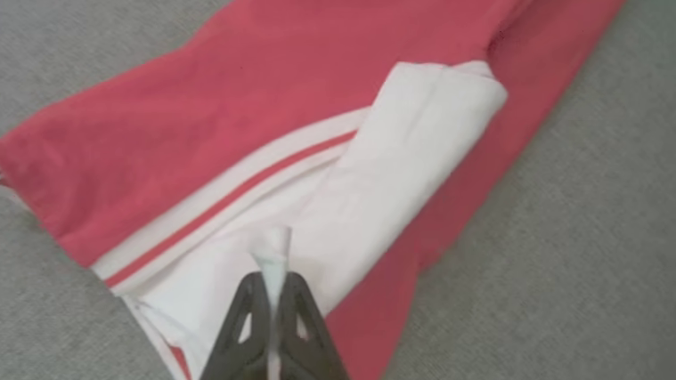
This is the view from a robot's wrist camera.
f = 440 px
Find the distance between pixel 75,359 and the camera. 13.8 centimetres.
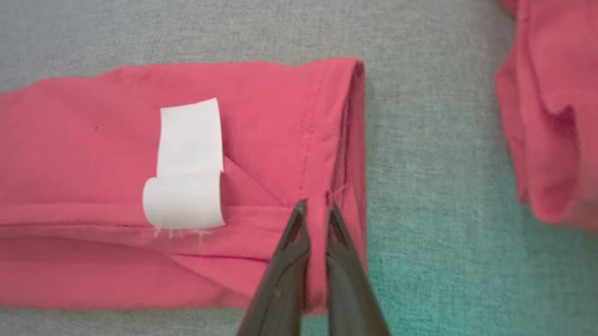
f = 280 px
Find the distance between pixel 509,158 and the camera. 11.0 centimetres.
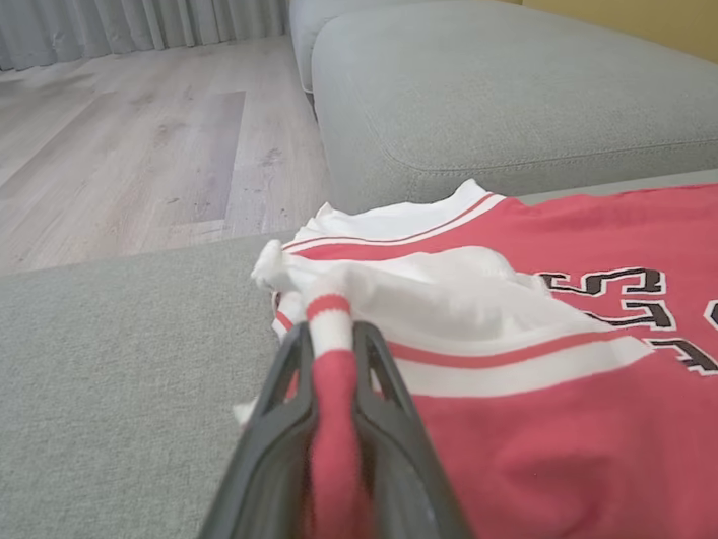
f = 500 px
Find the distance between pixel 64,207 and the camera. 128.8 centimetres.
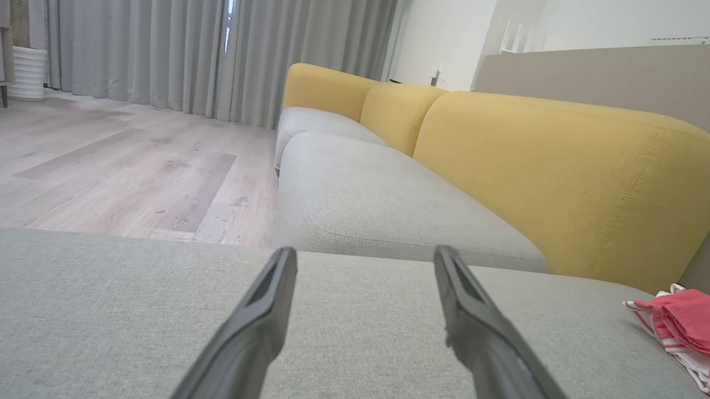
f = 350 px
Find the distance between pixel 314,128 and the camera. 177.9 centimetres.
